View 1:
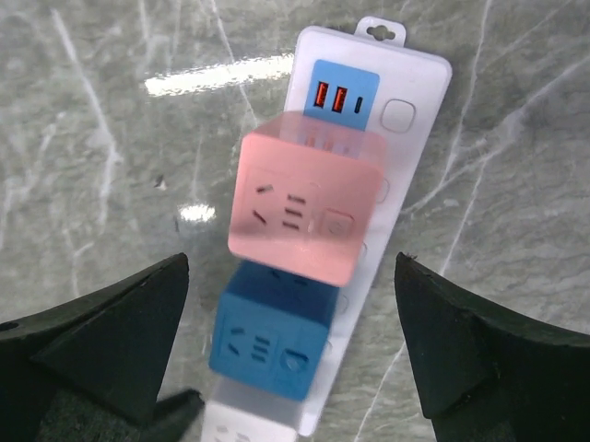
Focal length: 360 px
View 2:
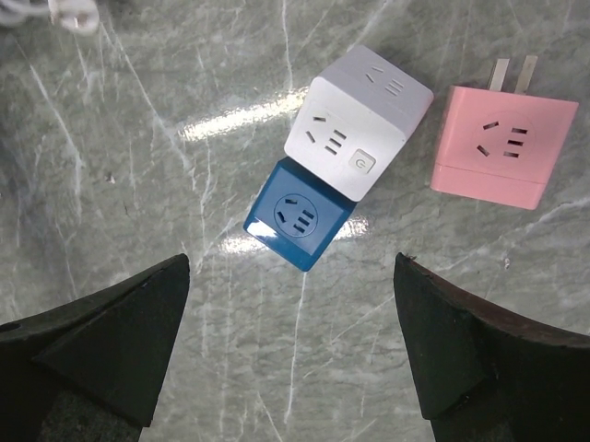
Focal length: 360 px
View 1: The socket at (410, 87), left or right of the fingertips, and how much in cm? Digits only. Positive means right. 5.9
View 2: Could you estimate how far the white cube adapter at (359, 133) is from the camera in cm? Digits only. 19.6
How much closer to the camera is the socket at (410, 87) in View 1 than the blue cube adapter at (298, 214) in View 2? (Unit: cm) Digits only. 6.4
